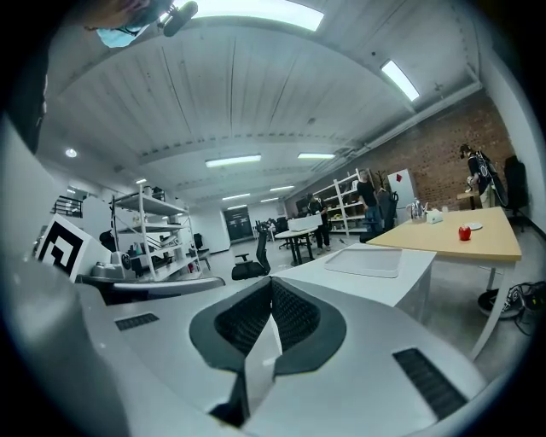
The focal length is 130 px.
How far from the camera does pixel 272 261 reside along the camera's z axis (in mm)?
3429

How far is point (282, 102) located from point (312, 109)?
24.92 inches

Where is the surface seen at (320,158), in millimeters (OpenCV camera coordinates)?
(1697, -2037, 4294)

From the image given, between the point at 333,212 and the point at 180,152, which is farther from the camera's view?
the point at 333,212

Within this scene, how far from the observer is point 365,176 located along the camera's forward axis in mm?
2641

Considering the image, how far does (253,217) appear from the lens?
21.021ft

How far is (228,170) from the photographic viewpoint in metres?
3.713

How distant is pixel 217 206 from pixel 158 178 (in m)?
3.734

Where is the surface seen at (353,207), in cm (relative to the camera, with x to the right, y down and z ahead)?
(285.0, -24.5, 415.1)

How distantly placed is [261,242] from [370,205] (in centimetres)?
269.6

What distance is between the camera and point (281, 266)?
2911mm

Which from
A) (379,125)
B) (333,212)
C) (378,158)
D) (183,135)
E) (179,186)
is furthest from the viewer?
(333,212)

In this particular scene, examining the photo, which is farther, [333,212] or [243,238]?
[243,238]

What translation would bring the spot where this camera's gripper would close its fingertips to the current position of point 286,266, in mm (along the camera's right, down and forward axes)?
(302, 1136, 2715)

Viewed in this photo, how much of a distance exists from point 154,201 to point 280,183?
4.910 meters

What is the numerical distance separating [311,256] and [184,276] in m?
3.303

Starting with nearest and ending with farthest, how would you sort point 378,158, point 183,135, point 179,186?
1. point 183,135
2. point 378,158
3. point 179,186

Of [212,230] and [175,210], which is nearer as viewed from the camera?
[175,210]

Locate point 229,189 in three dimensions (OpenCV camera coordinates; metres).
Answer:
(-1.913, -1.097, 5.480)

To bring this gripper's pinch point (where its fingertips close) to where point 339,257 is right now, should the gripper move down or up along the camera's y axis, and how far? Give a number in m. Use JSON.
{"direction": "down", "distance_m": 0.217}

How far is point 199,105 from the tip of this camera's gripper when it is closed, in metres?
2.267

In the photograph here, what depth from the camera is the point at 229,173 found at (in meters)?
3.969

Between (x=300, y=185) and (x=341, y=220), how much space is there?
8.534ft

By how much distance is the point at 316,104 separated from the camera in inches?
71.39

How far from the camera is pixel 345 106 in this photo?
1860mm

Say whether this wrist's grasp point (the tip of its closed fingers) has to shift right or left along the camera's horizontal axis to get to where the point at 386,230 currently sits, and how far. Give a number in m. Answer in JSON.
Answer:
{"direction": "right", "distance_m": 1.891}

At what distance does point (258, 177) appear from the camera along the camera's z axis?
445.3cm
